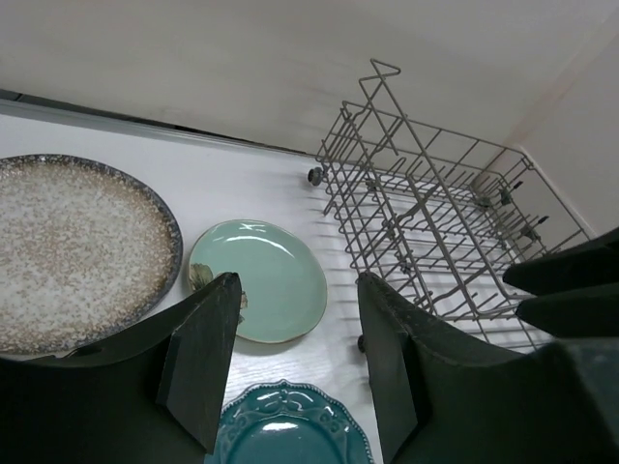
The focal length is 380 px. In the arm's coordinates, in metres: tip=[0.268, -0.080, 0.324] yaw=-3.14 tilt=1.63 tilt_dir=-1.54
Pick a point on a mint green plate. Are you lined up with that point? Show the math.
Mint green plate: pixel (282, 275)
Going straight down, the gripper lands at: (178, 458)
Gap right in the picture ≈ 0.092 m
Gap up in the picture ≈ 0.245 m
Picture right, in the arm's axes = (cos(yaw), sin(yaw)) = (cos(-3.14), sin(-3.14)) = (-1.000, -0.002)
Picture up, in the arm's axes = (-sin(yaw), cos(yaw)) = (0.002, -1.000)
Move = gap right × picture right + gap up × picture up = 0.092 × (-1.000, -0.002) + 0.245 × (0.002, -1.000) = (-0.092, -0.245) m
New position = tip + move = (0.268, -0.080) + (-0.092, -0.245) = (0.176, -0.325) m
Distance to move = √((-0.092)² + (-0.245)²) = 0.262 m
Lined up (within 0.02 m)? 0.262 ≥ 0.02, so no
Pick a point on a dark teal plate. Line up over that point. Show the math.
Dark teal plate: pixel (282, 422)
Going straight down, the gripper lands at: (178, 458)
Gap right in the picture ≈ 0.106 m
Gap up in the picture ≈ 0.047 m
Picture right, in the arm's axes = (cos(yaw), sin(yaw)) = (cos(-3.14), sin(-3.14)) = (-1.000, -0.002)
Picture up, in the arm's axes = (-sin(yaw), cos(yaw)) = (0.002, -1.000)
Move = gap right × picture right + gap up × picture up = 0.106 × (-1.000, -0.002) + 0.047 × (0.002, -1.000) = (-0.106, -0.047) m
New position = tip + move = (0.268, -0.080) + (-0.106, -0.047) = (0.162, -0.127) m
Distance to move = √((-0.106)² + (-0.047)²) = 0.116 m
Lined up before moving (within 0.02 m)? 0.116 ≥ 0.02, so no
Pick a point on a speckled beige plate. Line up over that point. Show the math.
Speckled beige plate: pixel (91, 242)
Going straight down, the gripper lands at: (178, 458)
Gap right in the picture ≈ -0.157 m
Gap up in the picture ≈ 0.220 m
Picture right, in the arm's axes = (cos(yaw), sin(yaw)) = (cos(-3.14), sin(-3.14)) = (-1.000, -0.002)
Picture up, in the arm's axes = (-sin(yaw), cos(yaw)) = (0.002, -1.000)
Move = gap right × picture right + gap up × picture up = -0.157 × (-1.000, -0.002) + 0.220 × (0.002, -1.000) = (0.157, -0.220) m
New position = tip + move = (0.268, -0.080) + (0.157, -0.220) = (0.425, -0.300) m
Distance to move = √(0.157² + (-0.220)²) = 0.270 m
Lined up before moving (within 0.02 m)? 0.270 ≥ 0.02, so no
